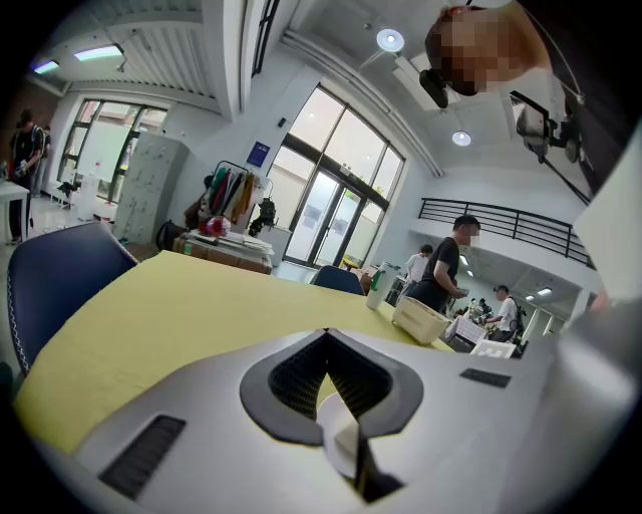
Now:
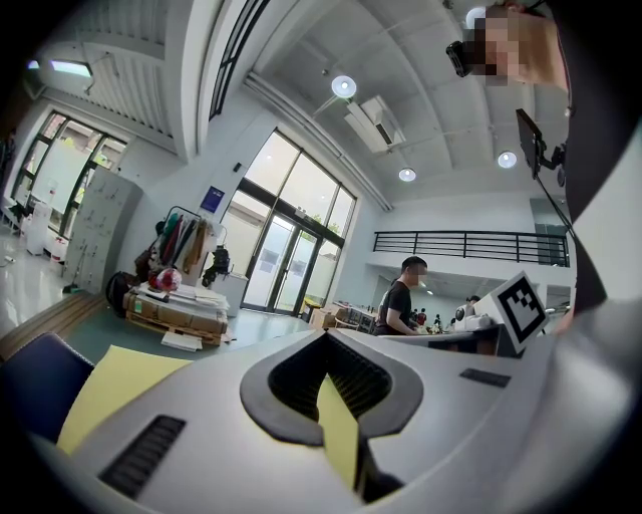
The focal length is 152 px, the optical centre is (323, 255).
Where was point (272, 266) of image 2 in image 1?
[314, 222]
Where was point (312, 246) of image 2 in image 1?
[355, 206]
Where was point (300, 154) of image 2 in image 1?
[345, 109]
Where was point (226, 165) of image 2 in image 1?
[270, 120]
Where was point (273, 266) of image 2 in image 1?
[315, 222]
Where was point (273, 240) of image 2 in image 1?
[317, 196]
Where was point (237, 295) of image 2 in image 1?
[280, 247]
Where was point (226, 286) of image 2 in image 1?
[271, 237]
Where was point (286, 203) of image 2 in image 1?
[331, 159]
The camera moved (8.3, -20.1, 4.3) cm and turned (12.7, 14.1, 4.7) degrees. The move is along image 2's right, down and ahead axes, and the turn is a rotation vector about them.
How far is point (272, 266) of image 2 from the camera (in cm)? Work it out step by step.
Same point in image 1: (314, 222)
Lens distortion: small
With the camera's turn undone = (314, 222) rotated by (-12.7, -14.1, -4.7) degrees = (274, 258)
Shift in y = 258 - 266 = -8 px, too small to triangulate
Depth ~ 357.0 cm
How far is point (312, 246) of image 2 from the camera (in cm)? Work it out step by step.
Same point in image 1: (355, 206)
Lens distortion: small
With the camera's turn undone = (355, 206) rotated by (-12.7, -14.1, -4.7) degrees = (314, 241)
Shift in y = 241 - 246 = -5 px, too small to triangulate
Depth ~ 427.5 cm
